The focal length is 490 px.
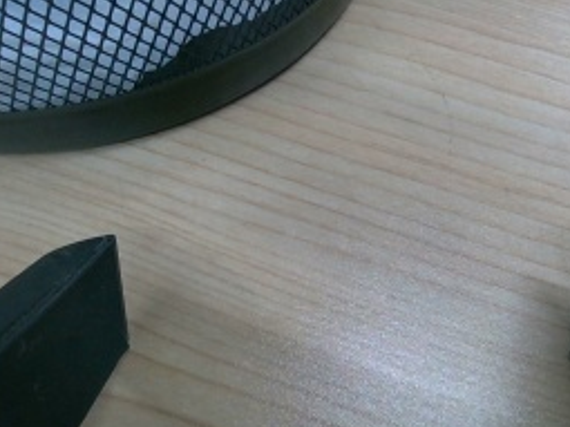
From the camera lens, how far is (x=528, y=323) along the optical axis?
10.4cm

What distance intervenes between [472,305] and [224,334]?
0.06 meters

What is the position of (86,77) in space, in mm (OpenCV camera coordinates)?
(-46, -31, 114)

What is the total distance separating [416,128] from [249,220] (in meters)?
0.05

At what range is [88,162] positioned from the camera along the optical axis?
131 millimetres

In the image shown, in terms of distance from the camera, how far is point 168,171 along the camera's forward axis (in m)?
0.13

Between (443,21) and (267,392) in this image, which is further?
(443,21)

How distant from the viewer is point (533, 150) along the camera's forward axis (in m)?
0.13

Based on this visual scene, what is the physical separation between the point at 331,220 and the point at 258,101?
0.140ft

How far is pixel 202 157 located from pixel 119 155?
22 mm

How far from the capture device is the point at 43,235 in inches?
4.79

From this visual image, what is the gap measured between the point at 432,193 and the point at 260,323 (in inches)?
2.11

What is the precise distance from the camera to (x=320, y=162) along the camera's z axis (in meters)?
0.13

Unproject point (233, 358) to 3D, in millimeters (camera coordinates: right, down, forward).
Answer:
(-11, 31, 104)

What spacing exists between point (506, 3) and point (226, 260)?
12.1 centimetres

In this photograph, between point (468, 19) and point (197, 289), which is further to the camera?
point (468, 19)

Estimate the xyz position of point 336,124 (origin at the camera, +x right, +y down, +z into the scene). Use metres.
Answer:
(0.014, -0.024, 0.133)

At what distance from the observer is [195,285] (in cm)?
11.3

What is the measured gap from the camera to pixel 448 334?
10.4cm

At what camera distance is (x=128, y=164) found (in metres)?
0.13
